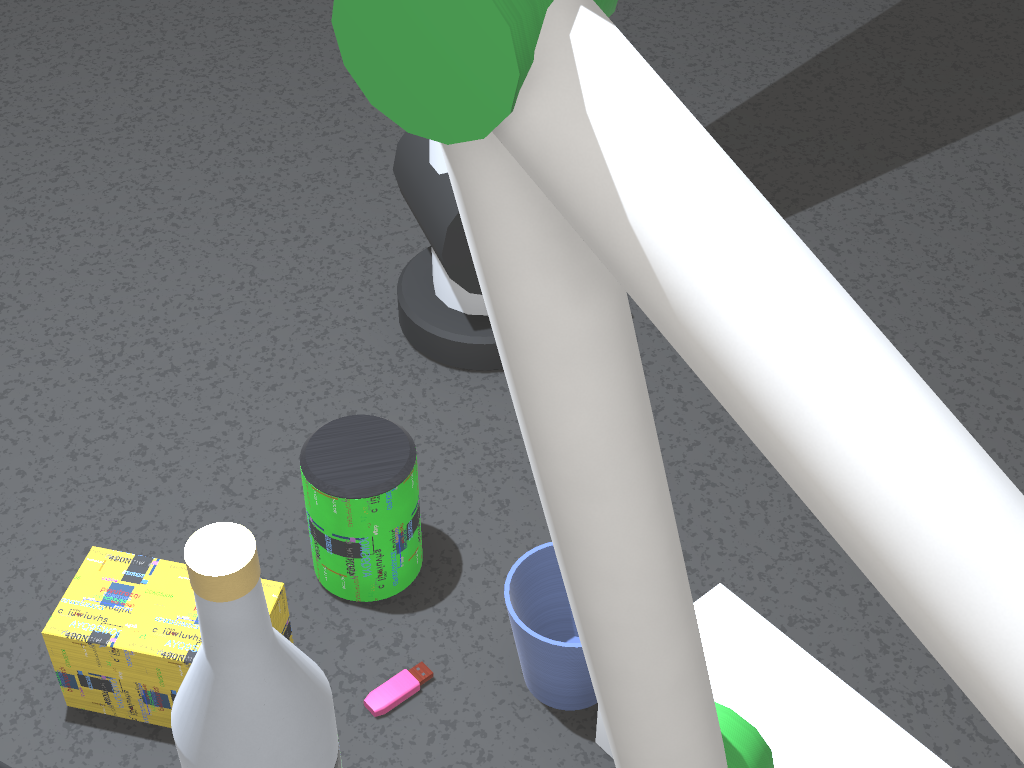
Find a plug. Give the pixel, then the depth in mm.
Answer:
(397,689), 911 mm

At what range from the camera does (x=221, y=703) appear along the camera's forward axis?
65.0cm

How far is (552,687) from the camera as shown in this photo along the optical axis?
0.890 metres

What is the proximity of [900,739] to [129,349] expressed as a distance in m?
0.665

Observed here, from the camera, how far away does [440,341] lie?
1126mm

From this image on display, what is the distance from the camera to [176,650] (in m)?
0.850

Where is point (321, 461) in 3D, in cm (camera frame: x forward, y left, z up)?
(91.5, 12.0, -4.9)

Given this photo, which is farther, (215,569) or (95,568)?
(95,568)

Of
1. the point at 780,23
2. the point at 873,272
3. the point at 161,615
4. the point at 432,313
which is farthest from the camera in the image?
the point at 780,23

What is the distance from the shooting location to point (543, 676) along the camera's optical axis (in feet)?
2.900

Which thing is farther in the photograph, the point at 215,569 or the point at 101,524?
the point at 101,524

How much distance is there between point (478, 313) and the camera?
44.69 inches

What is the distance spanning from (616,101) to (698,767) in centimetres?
31.9

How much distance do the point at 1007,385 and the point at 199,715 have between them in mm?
722

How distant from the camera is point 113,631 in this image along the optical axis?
85.9 centimetres

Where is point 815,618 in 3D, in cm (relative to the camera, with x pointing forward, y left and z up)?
(96.3, -20.1, -15.5)

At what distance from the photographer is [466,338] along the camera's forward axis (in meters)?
1.118

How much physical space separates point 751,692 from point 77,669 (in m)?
0.401
